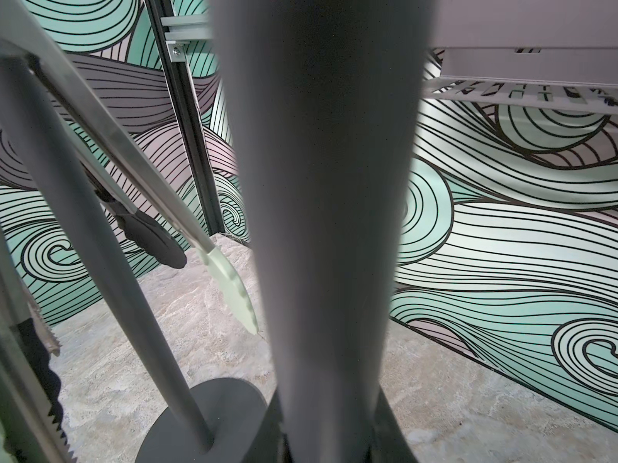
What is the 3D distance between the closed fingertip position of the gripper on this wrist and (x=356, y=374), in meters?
0.05

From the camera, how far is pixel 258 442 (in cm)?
6.3

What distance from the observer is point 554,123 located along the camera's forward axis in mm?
234

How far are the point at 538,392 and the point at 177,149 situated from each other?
746 millimetres

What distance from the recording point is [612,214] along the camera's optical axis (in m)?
0.23

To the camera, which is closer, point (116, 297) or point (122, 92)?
point (116, 297)

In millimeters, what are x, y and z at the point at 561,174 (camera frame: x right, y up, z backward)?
(257, 54, -247)

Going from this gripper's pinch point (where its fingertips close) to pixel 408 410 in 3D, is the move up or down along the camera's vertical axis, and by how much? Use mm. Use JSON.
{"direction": "down", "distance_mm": 162}

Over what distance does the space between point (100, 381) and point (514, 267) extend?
0.55 meters

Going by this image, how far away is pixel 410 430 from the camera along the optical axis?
306mm

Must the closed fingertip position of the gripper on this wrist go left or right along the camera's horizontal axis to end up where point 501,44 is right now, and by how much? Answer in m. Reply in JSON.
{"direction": "right", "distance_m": 0.095}

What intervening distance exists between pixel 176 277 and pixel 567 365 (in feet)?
2.05

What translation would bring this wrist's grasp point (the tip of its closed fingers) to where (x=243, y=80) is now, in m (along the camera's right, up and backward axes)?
(-0.016, 0.070, 0.058)

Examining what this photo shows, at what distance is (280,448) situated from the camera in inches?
2.44

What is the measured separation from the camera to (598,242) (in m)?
0.25

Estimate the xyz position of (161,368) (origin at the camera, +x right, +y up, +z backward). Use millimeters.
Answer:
(-116, -101, -216)

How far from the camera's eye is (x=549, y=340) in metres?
0.31

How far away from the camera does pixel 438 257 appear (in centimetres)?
36.4

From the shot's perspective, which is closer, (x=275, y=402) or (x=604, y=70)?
(x=275, y=402)

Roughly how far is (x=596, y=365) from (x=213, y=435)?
0.46m

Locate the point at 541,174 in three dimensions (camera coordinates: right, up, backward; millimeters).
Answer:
(246, 55, -257)

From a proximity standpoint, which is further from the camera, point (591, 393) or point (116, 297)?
point (591, 393)

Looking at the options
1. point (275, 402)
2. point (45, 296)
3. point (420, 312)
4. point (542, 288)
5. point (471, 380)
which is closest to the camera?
point (275, 402)

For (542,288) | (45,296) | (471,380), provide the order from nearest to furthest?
1. (542,288)
2. (471,380)
3. (45,296)

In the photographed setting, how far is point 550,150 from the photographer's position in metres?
0.24

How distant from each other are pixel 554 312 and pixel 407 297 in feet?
0.60

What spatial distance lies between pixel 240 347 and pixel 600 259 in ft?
1.49
